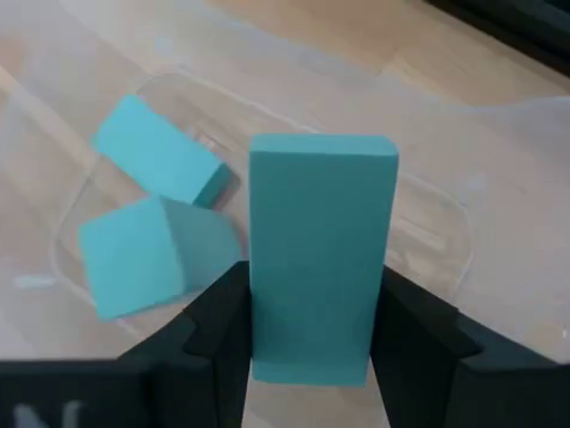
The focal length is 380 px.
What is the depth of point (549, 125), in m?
0.144
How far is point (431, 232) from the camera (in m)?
0.149
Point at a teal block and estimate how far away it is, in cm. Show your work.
Location: (169, 164)
Endpoints: (141, 186), (180, 133)
Apparent size = √((180 − 141)² + (186 − 133)²) = 66 px
Actual size ≈ 2.9 cm
Distance = focal length × actual size ÷ apparent size = 380 × 2.9 ÷ 66 = 16.7 cm
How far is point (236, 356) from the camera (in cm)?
7.6
